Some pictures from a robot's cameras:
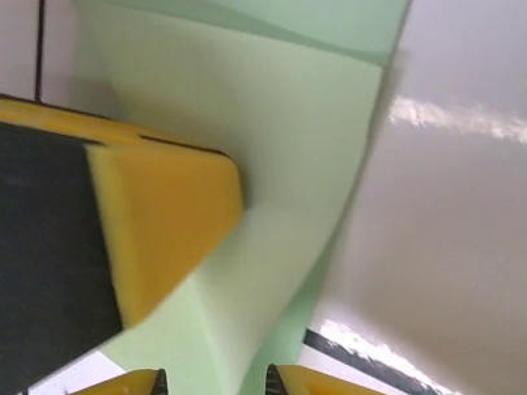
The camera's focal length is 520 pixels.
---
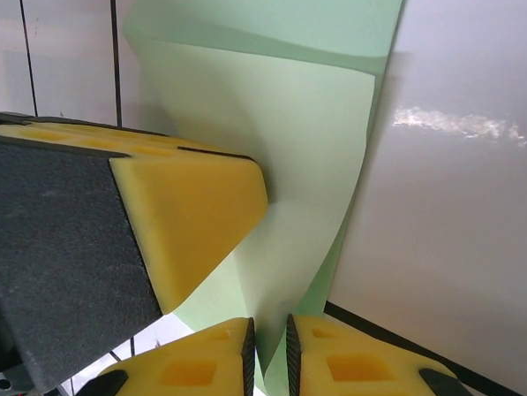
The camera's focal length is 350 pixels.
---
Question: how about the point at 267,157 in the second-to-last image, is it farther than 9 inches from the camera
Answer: No.

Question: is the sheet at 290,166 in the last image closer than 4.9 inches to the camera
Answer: Yes.

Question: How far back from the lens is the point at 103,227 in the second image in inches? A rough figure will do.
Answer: About 3 inches from the camera.

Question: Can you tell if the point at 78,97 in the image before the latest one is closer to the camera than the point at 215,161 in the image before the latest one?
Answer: No.

